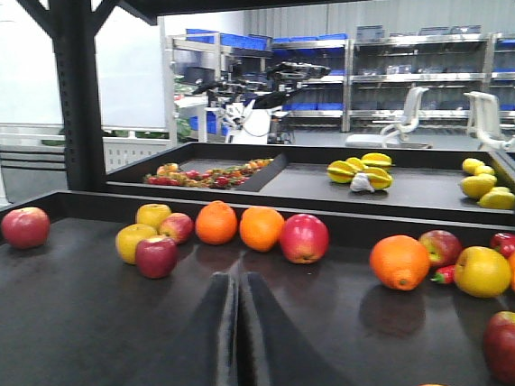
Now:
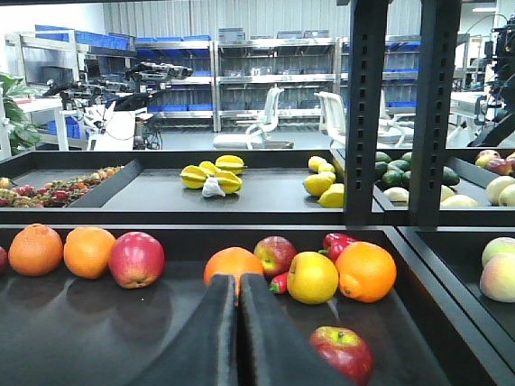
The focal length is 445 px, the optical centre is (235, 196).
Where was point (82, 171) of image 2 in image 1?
[234, 162]
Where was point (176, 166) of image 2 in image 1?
[319, 161]
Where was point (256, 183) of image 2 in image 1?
[405, 181]
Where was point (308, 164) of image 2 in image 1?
[461, 166]
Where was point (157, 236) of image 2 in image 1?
[322, 220]
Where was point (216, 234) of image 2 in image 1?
[374, 223]
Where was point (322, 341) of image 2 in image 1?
[505, 323]
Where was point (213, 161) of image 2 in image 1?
[359, 158]
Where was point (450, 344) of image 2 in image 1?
out of view
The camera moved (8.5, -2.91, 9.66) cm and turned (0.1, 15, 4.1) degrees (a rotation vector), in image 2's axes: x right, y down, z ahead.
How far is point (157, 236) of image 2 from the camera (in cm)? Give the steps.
Same point in image 1: (322, 220)
Lens distortion: small
Corrected for the turn = (322, 220) rotated by (-0.1, -15, -4.1) degrees = (206, 218)
Disparity in x = 206 - 157 = 49 px
Pixels from centre = 206 - 235 = -29 px
Depth = (focal length · move right - pixels from centre · move ahead) / disparity = (445 · 8.5 - (-29) · 9.66) / 49 = (3782.5 - (-280.14)) / 49 = 4062.64 / 49 = 82.9 cm
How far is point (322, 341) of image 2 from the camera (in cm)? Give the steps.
Same point in image 1: (505, 323)
Lens distortion: small
Corrected for the turn = (505, 323) rotated by (-0.1, -15, -4.1) degrees = (372, 296)
Disparity in x = 372 - 322 = 50 px
Pixels from centre = 372 - 235 = 137 px
Depth = (focal length · move right - pixels from centre · move ahead) / disparity = (445 · 8.5 - 137 · 9.66) / 50 = (3782.5 - 1323.42) / 50 = 2459.08 / 50 = 49.2 cm
